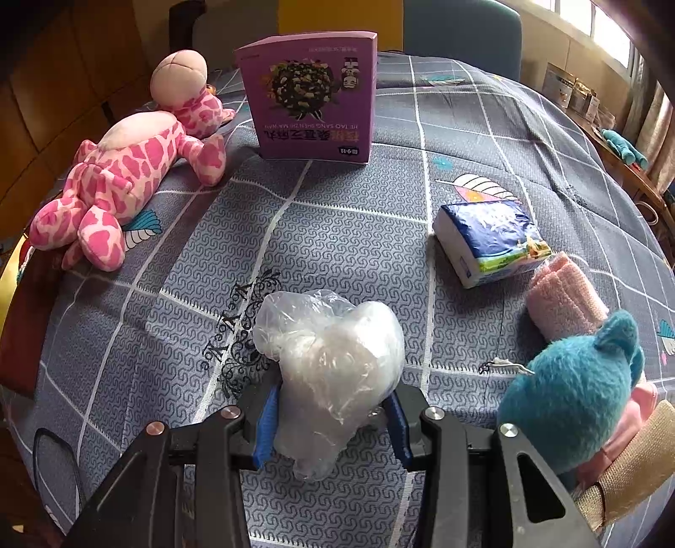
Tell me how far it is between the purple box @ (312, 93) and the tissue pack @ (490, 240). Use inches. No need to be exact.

I get 6in.

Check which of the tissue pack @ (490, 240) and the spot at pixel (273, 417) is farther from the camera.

The tissue pack @ (490, 240), I'd say.

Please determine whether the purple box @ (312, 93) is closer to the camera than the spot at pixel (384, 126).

yes

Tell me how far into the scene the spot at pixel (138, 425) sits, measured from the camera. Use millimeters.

Close to 95mm.

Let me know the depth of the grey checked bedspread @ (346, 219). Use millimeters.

It's roughly 172mm from the lens.

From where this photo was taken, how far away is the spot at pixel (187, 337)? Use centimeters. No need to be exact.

It's roughly 12cm from the lens.

